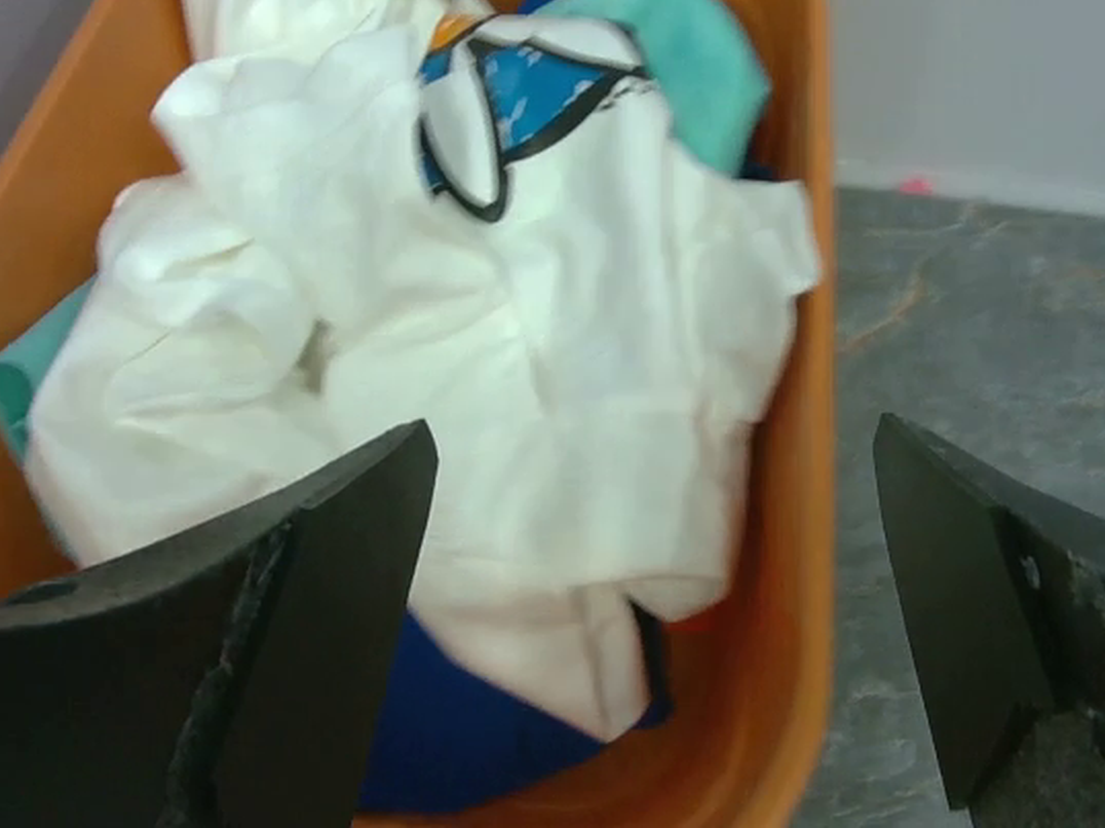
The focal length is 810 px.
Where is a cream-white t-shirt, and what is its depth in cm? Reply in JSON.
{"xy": [547, 377], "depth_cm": 27.6}
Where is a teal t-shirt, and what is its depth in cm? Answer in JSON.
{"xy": [701, 48], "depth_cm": 32.8}
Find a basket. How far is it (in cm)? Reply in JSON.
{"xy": [810, 335], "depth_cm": 24.8}
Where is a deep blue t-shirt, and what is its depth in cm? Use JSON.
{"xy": [454, 746], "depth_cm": 29.1}
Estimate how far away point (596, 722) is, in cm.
28.0
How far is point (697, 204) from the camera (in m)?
0.282
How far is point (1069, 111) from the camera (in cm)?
42.9
